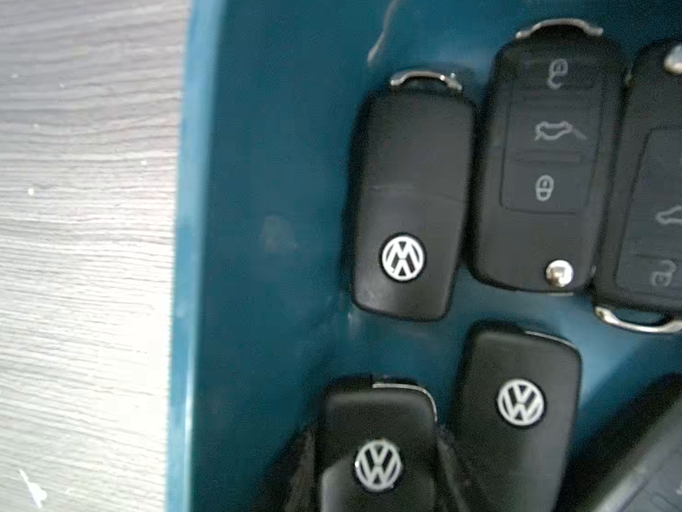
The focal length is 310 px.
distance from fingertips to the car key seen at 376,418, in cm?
2.1cm

